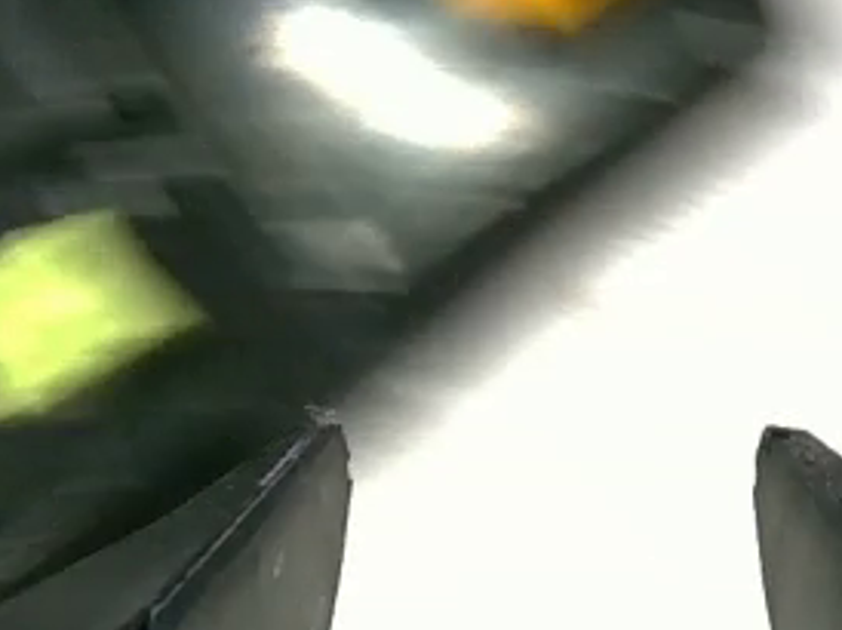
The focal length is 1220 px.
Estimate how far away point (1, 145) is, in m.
0.20
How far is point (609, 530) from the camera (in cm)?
26.0
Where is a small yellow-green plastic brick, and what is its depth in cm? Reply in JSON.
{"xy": [59, 302], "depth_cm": 25.8}
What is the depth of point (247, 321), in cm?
22.0
